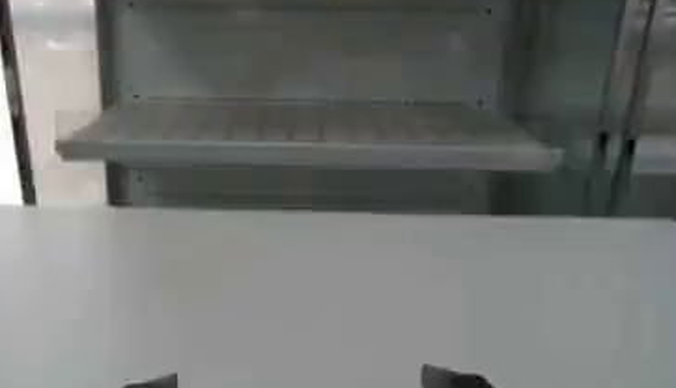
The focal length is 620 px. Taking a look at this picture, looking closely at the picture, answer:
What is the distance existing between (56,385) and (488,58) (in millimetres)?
1289

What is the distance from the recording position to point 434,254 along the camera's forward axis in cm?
50.2

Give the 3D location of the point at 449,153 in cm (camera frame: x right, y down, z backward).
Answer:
(19.0, -6.7, -110.6)

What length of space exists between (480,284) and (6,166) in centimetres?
164.6

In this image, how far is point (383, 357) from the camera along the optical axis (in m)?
0.35

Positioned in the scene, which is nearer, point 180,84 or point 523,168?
point 523,168

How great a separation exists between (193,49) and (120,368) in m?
1.18

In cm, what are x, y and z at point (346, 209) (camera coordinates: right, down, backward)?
(1.7, 4.0, -149.2)

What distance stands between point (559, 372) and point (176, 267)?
270 millimetres

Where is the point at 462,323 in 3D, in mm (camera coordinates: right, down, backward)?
(79, 83, -397)

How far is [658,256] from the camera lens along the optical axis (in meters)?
0.52

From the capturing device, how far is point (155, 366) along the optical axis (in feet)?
1.08

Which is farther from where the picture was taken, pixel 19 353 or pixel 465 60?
pixel 465 60

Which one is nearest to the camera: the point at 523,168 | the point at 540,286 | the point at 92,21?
the point at 540,286

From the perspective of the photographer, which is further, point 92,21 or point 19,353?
point 92,21

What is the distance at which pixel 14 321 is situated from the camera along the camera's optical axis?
14.35 inches

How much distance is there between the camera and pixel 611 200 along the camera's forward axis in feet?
3.44

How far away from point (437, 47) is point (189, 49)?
0.55 m

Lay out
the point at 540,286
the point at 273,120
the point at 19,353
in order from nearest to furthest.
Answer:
the point at 19,353 → the point at 540,286 → the point at 273,120

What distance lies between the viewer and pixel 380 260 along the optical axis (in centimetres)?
48.8

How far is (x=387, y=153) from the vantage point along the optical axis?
43.10 inches

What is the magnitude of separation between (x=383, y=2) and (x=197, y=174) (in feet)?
1.87

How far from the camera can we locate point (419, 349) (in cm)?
36.4
